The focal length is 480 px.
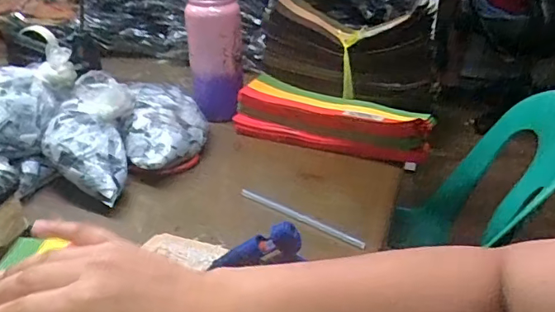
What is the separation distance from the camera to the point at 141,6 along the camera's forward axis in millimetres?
1124

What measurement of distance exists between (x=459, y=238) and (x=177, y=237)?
2.151 feet

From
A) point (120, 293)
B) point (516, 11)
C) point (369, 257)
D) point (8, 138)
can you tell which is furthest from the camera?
point (516, 11)

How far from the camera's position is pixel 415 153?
28.56 inches

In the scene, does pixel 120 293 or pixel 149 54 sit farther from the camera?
pixel 149 54

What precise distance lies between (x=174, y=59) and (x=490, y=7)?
1.822 m

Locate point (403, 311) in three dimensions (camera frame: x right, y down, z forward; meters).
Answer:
(0.083, 0.103, 0.323)

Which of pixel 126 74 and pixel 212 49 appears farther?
pixel 126 74

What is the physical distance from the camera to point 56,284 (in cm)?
28.1

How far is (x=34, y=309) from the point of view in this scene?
273 millimetres

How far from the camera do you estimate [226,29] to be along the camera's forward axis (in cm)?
79.7

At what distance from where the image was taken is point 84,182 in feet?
2.061

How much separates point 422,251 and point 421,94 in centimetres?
48.8

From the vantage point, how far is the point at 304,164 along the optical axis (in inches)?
29.80

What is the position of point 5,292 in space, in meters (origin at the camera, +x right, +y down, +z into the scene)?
(-0.164, 0.082, 0.287)

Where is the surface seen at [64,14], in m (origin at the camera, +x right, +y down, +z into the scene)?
(-0.529, -0.351, 1.174)

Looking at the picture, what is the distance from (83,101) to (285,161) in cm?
31.8

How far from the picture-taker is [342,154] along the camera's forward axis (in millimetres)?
762

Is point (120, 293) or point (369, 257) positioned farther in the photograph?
point (369, 257)

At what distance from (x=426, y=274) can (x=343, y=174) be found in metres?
0.402

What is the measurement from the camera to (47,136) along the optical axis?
0.660 metres

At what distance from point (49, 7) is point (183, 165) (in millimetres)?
737

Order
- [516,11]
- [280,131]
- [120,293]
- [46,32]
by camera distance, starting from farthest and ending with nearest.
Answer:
1. [516,11]
2. [46,32]
3. [280,131]
4. [120,293]
